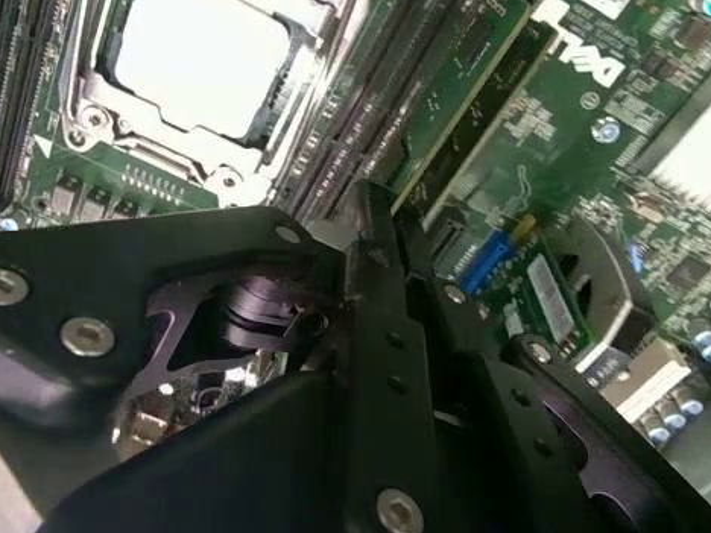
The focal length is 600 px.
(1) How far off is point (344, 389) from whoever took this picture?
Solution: The camera is 8.3 centimetres from point (344, 389).
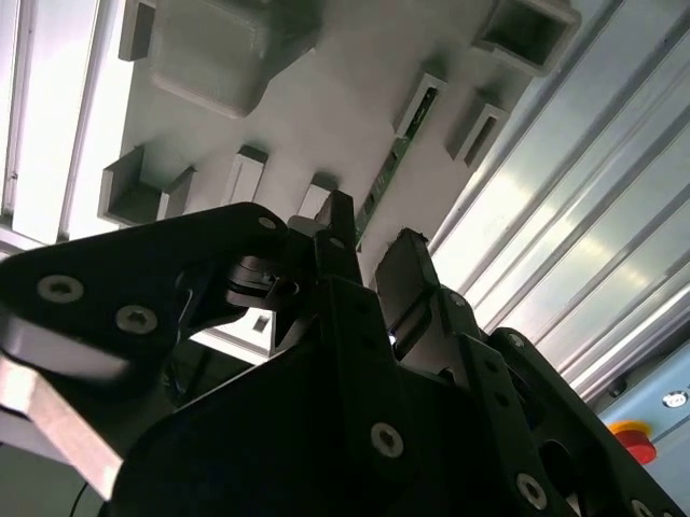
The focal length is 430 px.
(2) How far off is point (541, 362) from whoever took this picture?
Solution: The camera is 11.6 centimetres from point (541, 362).
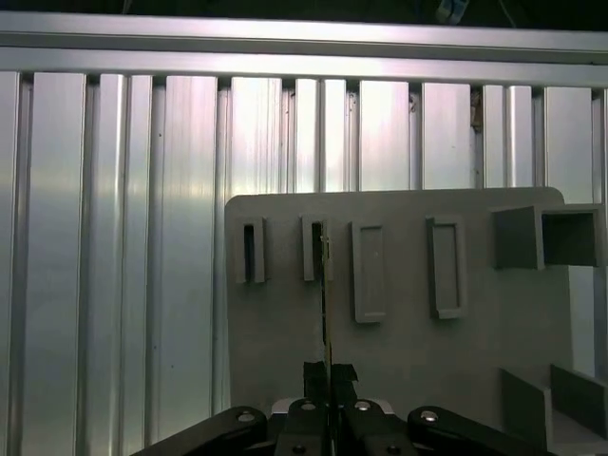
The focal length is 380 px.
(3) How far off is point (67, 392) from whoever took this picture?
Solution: The camera is 22.1 centimetres from point (67, 392).
